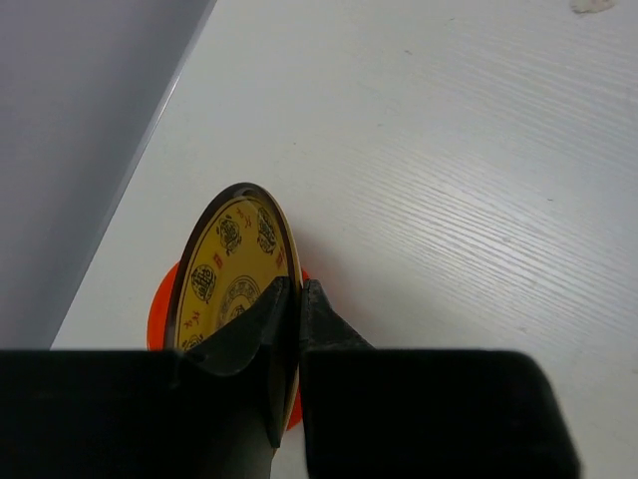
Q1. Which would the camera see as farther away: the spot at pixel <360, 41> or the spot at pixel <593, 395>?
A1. The spot at pixel <360, 41> is more distant.

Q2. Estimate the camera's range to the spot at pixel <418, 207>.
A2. Roughly 27.9 cm.

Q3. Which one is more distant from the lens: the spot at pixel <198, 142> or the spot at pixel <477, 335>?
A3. The spot at pixel <198, 142> is the farther one.

